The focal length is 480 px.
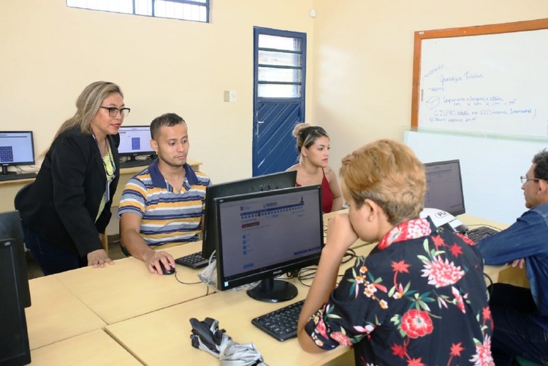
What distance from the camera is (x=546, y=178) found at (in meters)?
2.10

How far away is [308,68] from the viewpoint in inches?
233

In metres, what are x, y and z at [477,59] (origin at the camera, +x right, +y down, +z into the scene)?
(1.84, -1.11, 4.30)

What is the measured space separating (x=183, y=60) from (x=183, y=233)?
9.65 feet

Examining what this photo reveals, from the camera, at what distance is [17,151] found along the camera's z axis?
385cm

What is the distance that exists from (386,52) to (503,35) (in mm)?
1222

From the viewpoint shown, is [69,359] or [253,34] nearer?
[69,359]

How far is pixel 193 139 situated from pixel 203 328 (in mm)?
3829

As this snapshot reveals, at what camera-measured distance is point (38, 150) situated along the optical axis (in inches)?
159

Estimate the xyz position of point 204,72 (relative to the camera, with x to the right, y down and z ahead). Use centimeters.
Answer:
(-73, -117, 501)

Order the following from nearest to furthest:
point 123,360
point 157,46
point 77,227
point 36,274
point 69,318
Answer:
point 123,360 < point 69,318 < point 77,227 < point 36,274 < point 157,46

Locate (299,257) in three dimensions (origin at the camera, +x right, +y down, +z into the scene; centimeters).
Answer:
(9, 27, 174)

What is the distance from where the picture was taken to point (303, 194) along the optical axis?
1726 mm

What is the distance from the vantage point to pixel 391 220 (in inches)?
48.3

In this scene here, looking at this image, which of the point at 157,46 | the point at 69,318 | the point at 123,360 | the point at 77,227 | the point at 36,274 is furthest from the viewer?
the point at 157,46

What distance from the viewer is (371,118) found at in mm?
5293

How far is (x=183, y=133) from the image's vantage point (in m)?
2.27

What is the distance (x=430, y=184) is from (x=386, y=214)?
1.56 meters

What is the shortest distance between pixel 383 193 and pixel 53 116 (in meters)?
3.68

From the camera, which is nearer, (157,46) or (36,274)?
(36,274)

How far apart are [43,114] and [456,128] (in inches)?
146

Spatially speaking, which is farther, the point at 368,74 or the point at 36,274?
the point at 368,74

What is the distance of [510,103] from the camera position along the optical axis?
4109 mm
